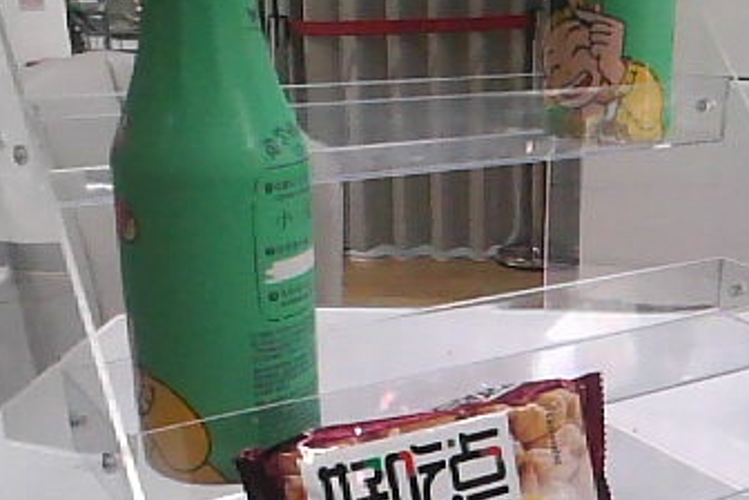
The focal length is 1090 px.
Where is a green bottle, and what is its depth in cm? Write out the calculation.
Location: (210, 152)
Opposite edges: (115, 184), (308, 173)
Span in pixels = √((308 - 115)² + (184 - 173)²) = 193 px
Physical span ≈ 6.3 cm
Distance = focal length · physical span / span in pixels = 1090 · 6.3 / 193 = 35.6 cm
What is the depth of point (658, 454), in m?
0.659
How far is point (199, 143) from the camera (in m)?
0.351
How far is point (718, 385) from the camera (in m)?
0.779
